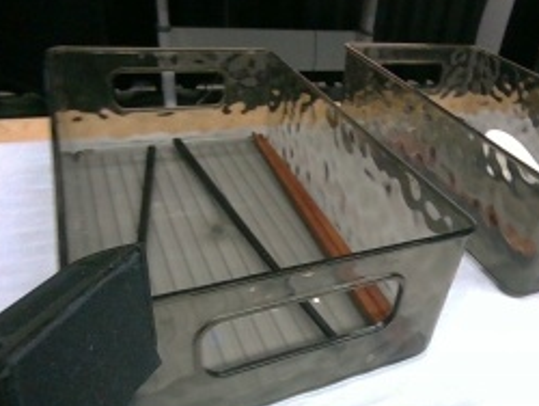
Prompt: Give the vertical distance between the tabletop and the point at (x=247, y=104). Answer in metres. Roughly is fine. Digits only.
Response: 0.03

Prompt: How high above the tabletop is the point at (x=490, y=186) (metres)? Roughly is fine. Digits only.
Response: 0.05

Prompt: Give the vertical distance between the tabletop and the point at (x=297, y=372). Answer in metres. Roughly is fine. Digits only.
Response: 0.02

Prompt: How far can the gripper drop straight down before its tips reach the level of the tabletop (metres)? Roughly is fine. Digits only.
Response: 0.11

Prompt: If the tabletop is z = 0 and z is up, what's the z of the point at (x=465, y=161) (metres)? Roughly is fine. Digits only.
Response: 0.06

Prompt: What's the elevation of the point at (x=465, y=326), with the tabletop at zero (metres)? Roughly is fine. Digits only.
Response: 0.00

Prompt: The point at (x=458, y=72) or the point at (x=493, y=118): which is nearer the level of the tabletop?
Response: point at (x=493, y=118)

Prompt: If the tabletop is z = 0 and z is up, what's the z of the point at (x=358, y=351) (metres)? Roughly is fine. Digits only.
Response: 0.02

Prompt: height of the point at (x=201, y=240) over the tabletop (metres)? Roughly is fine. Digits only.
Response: 0.00

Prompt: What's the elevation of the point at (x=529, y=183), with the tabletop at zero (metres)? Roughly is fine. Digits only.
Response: 0.07

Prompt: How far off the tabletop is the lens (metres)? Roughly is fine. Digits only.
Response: 0.18

